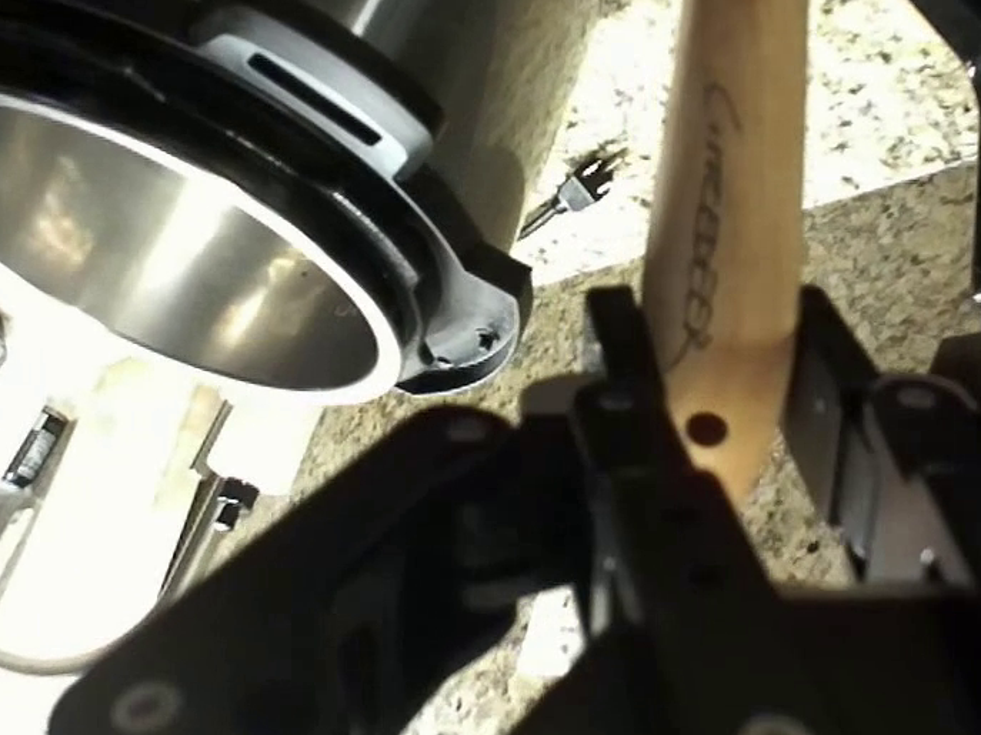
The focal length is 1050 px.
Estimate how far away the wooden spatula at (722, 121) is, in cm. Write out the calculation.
Physical size ≈ 2.1 cm
Endpoints: (666, 115), (804, 130)
Size in the image = sqrt((804 - 666)^2 + (130 - 115)^2) = 139 px
Depth = focal length * physical size / size in the image = 1050 * 2.1 / 139 = 15.9 cm
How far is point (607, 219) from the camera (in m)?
0.64
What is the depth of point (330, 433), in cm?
84.9
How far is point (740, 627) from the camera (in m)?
0.08
